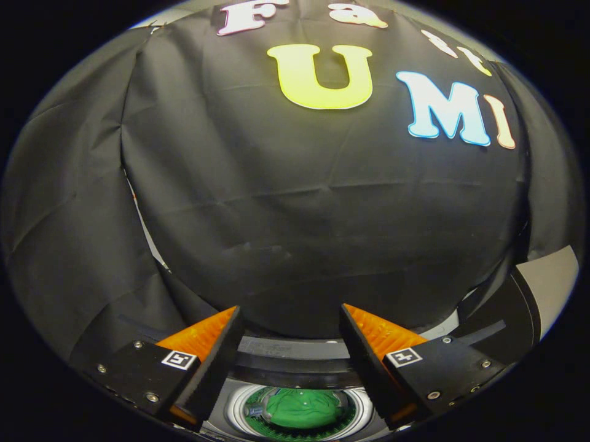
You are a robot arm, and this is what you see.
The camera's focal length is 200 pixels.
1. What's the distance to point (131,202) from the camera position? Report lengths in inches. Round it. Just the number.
18
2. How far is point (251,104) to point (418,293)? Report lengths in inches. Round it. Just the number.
35
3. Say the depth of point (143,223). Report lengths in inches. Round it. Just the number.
20
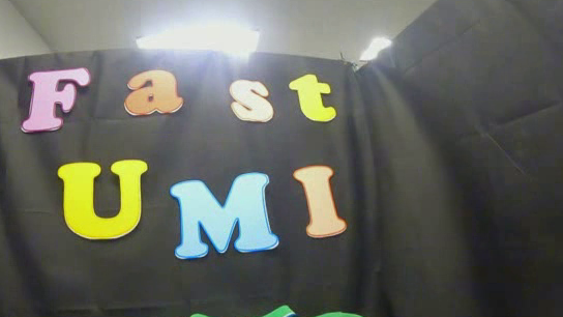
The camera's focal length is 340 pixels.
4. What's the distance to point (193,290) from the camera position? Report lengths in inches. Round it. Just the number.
40
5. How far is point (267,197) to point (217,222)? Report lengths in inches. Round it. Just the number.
8
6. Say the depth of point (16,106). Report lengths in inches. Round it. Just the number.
41
